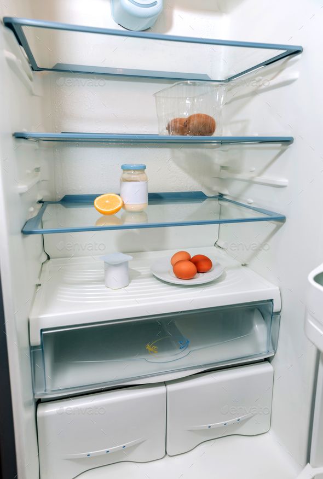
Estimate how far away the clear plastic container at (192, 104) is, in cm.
121.7
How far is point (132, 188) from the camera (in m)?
1.222
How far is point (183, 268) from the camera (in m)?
1.231
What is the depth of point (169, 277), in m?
1.296
